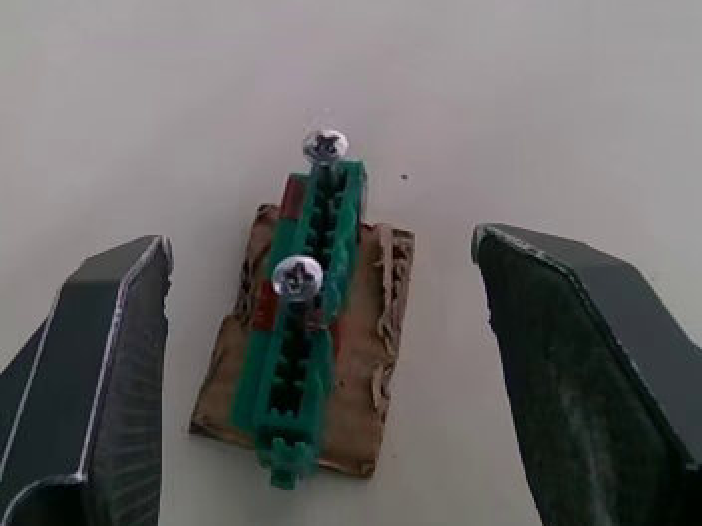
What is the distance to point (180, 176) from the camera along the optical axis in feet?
0.461

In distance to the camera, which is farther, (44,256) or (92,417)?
(44,256)

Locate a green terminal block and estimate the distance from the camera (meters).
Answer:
(300,315), 0.112 meters

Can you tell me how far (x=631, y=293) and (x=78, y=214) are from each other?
0.096m

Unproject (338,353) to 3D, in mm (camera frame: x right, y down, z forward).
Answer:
(-2, 13, 118)

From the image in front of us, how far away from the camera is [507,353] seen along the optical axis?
9.2 cm

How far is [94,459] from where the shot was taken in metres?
0.059

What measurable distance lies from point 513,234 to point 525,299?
1.0 centimetres

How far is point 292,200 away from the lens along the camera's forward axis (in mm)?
125

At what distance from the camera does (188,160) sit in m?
0.142

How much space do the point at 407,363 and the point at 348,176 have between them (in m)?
0.031

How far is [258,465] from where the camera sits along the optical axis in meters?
0.117

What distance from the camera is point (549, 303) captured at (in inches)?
3.19

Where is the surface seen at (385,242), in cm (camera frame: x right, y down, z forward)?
(0.5, -0.3, 12.8)

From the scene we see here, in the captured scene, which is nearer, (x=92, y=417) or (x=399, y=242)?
(x=92, y=417)

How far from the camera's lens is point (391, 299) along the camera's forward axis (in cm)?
12.6

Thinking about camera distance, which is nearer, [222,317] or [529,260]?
[529,260]

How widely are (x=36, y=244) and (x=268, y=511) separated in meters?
0.062
